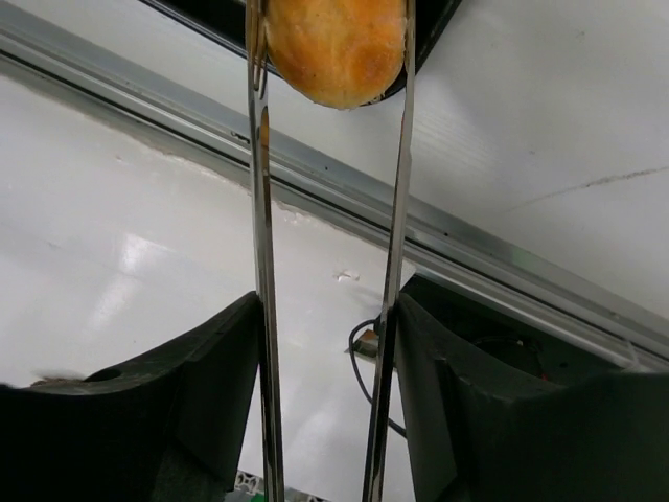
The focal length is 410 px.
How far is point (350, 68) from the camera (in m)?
0.17
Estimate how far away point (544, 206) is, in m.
0.26
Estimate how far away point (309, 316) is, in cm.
35.4
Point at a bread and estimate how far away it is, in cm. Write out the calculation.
Pixel: (338, 49)
Opposite edges: (269, 54), (402, 54)
Apparent size = 402 - 269 = 133 px
Physical size ≈ 6.0 cm
Depth = focal length * physical size / apparent size = 410 * 6.0 / 133 = 18.5 cm
